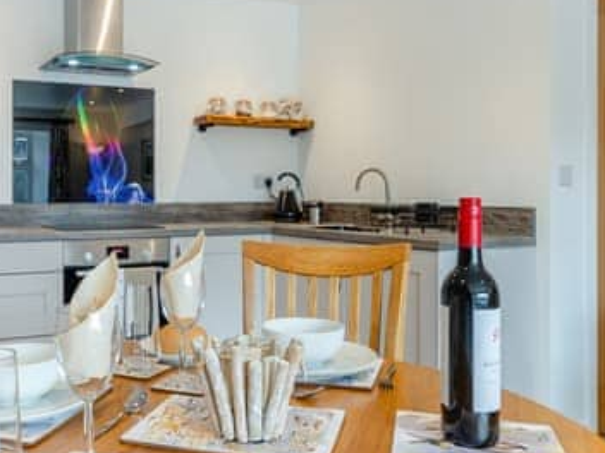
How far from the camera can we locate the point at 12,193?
3.60 metres

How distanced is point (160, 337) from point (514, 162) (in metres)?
2.17

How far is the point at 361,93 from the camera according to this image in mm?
4080

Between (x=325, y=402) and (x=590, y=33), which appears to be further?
(x=590, y=33)

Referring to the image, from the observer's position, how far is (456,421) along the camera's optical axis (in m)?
0.97

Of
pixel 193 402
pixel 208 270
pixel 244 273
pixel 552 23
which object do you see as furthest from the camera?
pixel 208 270

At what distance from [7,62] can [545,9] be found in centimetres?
267

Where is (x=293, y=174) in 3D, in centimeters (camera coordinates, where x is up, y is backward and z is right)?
(35, -461, -7)

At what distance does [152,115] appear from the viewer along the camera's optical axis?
4053mm

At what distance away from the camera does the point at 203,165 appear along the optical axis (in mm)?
4279

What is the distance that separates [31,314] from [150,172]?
49.6 inches

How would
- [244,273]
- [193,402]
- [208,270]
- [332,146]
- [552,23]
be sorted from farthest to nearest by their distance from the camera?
[332,146], [208,270], [552,23], [244,273], [193,402]

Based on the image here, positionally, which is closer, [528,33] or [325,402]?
[325,402]

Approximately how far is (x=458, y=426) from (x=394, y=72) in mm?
3100

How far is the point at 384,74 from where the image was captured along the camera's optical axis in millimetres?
3917

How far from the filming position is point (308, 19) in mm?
4481

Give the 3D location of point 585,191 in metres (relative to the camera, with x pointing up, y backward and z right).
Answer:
(0.16, -3.21, 1.21)

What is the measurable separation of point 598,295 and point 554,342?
42 centimetres

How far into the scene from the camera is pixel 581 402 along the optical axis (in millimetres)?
3267

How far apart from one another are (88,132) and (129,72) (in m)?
0.43

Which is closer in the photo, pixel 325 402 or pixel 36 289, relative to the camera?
pixel 325 402

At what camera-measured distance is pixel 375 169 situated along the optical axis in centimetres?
398

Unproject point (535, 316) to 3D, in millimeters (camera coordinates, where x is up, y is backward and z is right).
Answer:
(-373, -3150, 970)
